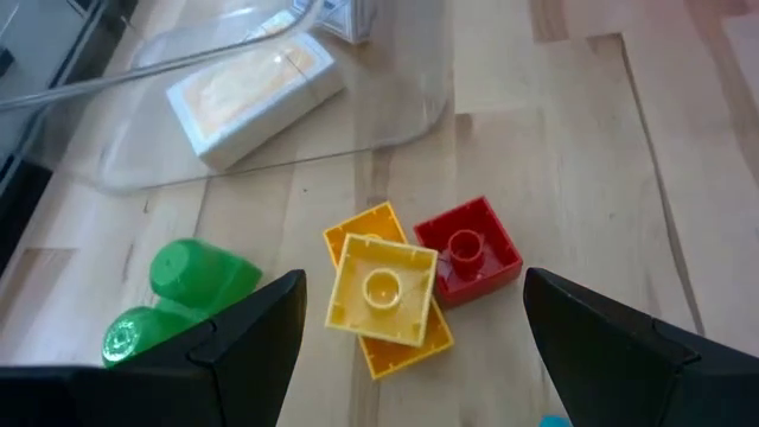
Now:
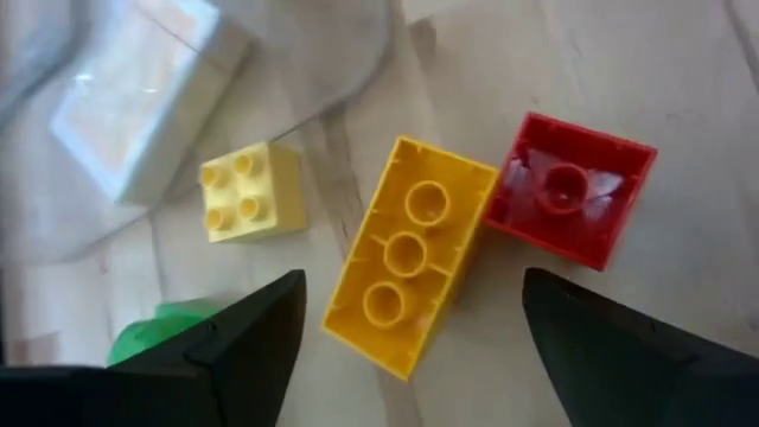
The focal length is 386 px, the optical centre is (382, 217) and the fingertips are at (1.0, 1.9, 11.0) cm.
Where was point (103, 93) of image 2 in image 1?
[221, 84]
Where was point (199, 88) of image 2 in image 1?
[295, 104]
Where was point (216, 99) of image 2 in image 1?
[300, 115]
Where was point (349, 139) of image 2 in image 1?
[390, 172]
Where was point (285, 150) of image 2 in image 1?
[342, 162]
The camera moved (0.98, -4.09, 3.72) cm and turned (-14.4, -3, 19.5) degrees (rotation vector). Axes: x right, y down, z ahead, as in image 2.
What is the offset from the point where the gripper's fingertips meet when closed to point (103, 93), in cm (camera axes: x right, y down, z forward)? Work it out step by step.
Same point in image 1: (221, 84)
Lens distortion: small
Without the rotation = (221, 84) rotated by (14.4, 3, -19.5) degrees = (173, 37)
Disparity in x = 173 - 103 = 70 px
Pixels from centre = 173 - 382 = -209 px
Depth = (focal length · move right - pixels from centre · move ahead) / disparity = (386 · 0.98 - (-209) · 3.72) / 70 = (378.28 - (-777.48)) / 70 = 1155.76 / 70 = 16.5 cm
Right of the camera ≈ -12.1 cm
Down from the camera ≈ -5.4 cm
From the fingertips = (right, down, depth) - fingertips = (-12.1, -5.4, 16.5) - (1.0, 1.9, 11.0) = (-13.1, -7.3, 5.5) cm
Would closing now pinch that exact spot? no
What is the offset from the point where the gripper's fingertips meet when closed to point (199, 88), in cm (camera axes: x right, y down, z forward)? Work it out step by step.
Same point in image 1: (295, 104)
Lens distortion: small
Without the rotation = (295, 104) rotated by (14.4, 3, -19.5) degrees = (255, 30)
Disparity in y = 30 - 88 = -58 px
Pixels from centre = 30 - 217 = -187 px
Depth = (focal length · move down - pixels from centre · move ahead) / disparity = (386 · (-4.09) - (-187) · 3.72) / (-58) = (-1578.74 - (-695.64)) / (-58) = -883.1 / (-58) = 15.2 cm
Right of the camera = (x - centre x) · depth / focal length = (199 - 382) · 15.2 / 386 = -7.2 cm
Down from the camera = (y - centre y) · depth / focal length = (88 - 217) · 15.2 / 386 = -5.1 cm
From the fingertips = (right, down, depth) - fingertips = (-7.2, -5.1, 15.2) - (1.0, 1.9, 11.0) = (-8.2, -7.0, 4.2) cm
Would closing now pinch that exact spot? no
